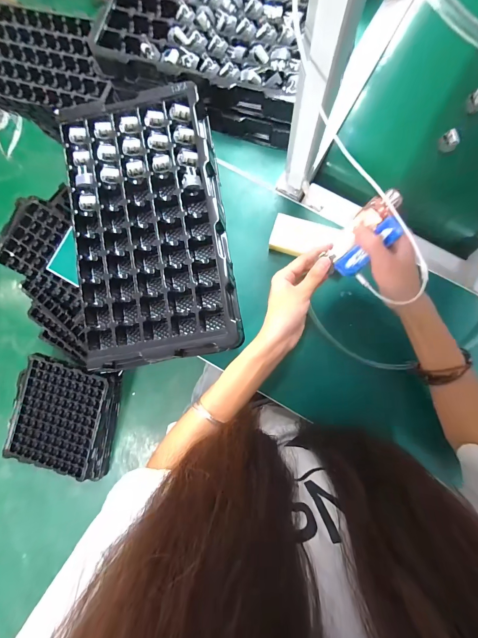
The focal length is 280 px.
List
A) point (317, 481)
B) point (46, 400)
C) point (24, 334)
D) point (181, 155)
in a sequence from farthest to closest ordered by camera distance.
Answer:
1. point (24, 334)
2. point (46, 400)
3. point (181, 155)
4. point (317, 481)

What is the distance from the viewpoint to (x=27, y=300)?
1.25 m

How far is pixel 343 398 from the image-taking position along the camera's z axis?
1.396ft

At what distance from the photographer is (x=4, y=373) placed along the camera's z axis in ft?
4.35

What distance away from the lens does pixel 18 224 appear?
2.546 ft

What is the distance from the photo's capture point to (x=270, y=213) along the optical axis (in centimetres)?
46.1

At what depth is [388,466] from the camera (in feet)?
0.82

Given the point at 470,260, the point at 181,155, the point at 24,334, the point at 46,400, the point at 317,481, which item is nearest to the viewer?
the point at 317,481

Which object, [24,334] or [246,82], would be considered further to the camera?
[24,334]

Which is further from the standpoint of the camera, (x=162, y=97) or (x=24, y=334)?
(x=24, y=334)

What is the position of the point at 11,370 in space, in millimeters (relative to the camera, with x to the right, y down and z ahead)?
(-1078, 249, 1346)

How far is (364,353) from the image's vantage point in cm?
41.4

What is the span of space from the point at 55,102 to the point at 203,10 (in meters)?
0.32

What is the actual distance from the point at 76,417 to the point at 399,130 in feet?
4.29

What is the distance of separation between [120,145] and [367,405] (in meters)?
0.52

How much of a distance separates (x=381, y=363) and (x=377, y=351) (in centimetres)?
1.9

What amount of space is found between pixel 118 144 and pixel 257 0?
0.31 m

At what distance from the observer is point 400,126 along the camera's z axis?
466mm

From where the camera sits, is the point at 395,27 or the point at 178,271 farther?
the point at 395,27

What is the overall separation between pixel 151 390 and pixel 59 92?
1.02m

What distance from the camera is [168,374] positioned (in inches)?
50.35

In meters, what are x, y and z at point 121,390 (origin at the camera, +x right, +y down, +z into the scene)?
(-0.502, 0.310, 1.194)

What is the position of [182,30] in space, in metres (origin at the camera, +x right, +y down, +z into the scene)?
(-0.084, -0.436, 0.430)
